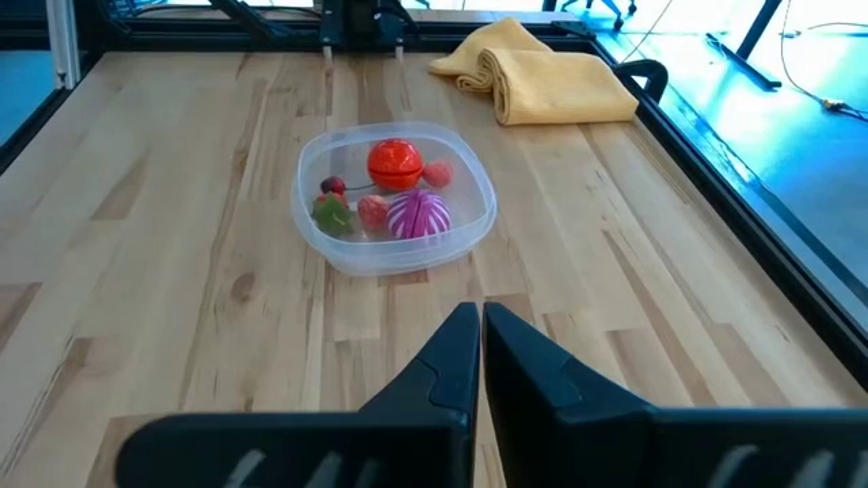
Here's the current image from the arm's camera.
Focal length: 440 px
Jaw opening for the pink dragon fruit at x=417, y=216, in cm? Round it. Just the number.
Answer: 5
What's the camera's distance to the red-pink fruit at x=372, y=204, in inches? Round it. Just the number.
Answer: 16
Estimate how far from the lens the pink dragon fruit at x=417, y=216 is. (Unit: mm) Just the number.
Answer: 378
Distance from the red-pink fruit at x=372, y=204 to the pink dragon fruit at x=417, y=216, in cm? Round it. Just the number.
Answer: 5
